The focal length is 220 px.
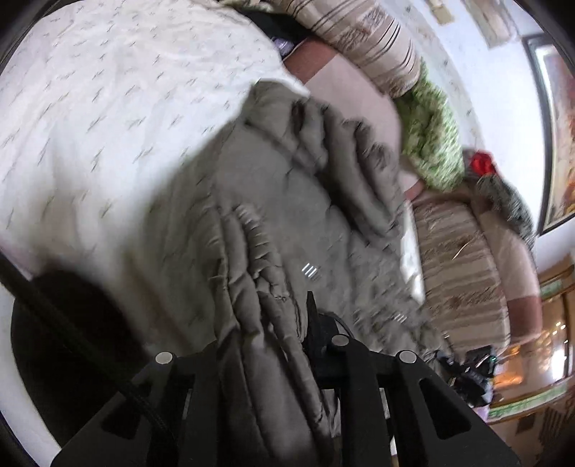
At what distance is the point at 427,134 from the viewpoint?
0.64 metres

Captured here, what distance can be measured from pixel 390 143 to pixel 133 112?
31.72 inches

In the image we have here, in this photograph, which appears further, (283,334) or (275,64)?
(275,64)

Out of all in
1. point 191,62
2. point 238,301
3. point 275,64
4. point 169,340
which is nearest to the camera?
point 238,301

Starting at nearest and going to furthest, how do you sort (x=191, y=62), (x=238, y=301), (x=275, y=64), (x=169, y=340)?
(x=238, y=301), (x=169, y=340), (x=191, y=62), (x=275, y=64)

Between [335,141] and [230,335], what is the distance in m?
0.32

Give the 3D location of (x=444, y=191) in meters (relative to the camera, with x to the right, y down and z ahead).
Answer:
(0.726, -0.227, 0.812)

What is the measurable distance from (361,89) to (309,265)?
2.133ft

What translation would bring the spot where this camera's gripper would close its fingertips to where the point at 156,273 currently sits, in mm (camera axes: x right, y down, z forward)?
(-111, -7, 33)

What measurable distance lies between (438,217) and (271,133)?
91.2cm

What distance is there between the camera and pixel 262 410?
0.210ft

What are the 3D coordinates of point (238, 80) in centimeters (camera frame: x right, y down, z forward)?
(-9.3, -31.0, 33.7)

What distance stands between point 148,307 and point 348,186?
310 mm

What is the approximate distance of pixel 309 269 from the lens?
284 millimetres

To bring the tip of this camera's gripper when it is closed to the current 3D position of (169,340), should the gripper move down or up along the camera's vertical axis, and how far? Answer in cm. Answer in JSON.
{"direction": "down", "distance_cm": 4.7}

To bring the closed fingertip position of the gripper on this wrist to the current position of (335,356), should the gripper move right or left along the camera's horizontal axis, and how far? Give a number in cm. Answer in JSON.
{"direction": "right", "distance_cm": 2.1}

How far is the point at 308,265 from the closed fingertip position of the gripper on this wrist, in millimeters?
158

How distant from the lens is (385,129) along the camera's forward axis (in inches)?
26.48

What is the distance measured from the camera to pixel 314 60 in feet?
1.68

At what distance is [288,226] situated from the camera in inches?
10.95

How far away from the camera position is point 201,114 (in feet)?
0.82

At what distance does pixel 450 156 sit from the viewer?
0.63m

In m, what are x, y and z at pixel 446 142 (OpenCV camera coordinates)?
(0.579, -0.355, 0.584)

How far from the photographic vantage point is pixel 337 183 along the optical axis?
13.12 inches

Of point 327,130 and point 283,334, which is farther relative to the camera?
point 327,130

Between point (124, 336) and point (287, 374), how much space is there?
0.14m

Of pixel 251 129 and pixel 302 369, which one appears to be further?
pixel 251 129
